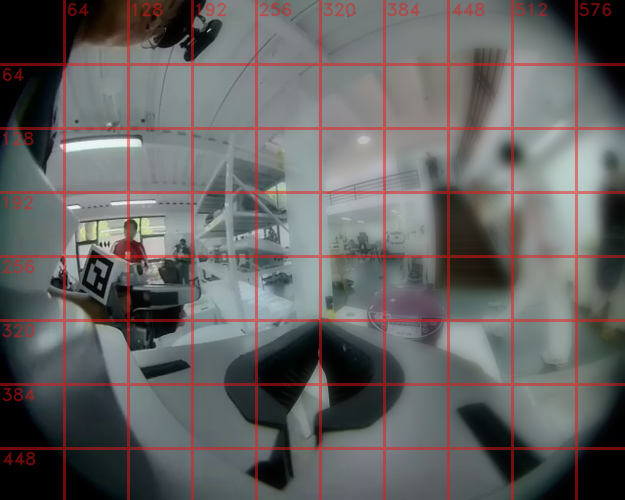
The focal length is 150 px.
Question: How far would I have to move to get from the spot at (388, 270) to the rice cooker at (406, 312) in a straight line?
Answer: roughly 3.7 meters

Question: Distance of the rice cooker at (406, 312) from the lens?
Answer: roughly 0.4 meters

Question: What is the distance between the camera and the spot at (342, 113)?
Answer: roughly 4.6 meters

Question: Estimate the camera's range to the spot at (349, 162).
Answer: roughly 6.8 meters

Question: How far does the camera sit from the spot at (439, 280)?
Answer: roughly 2.0 meters

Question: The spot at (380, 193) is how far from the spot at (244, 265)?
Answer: roughly 6.5 meters

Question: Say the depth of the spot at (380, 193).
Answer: roughly 6.1 meters

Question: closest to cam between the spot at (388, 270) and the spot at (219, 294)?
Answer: the spot at (219, 294)

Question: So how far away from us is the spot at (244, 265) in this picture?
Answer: roughly 1.0 meters

